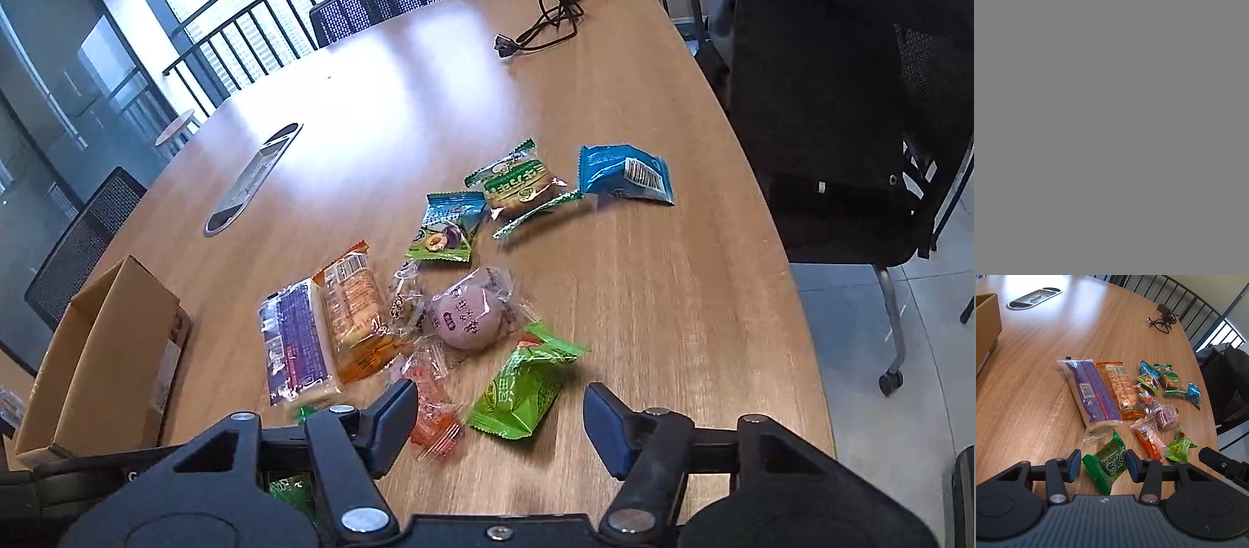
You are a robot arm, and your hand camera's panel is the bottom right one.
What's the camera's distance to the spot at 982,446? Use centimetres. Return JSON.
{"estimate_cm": 13.3}
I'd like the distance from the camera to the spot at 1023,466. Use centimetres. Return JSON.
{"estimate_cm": 8.1}
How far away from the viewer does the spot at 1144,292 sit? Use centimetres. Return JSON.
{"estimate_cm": 129.4}
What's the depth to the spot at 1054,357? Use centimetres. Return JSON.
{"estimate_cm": 24.4}
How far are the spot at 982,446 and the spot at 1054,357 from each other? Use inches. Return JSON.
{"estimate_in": 7.1}
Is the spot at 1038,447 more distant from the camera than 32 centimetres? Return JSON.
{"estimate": false}
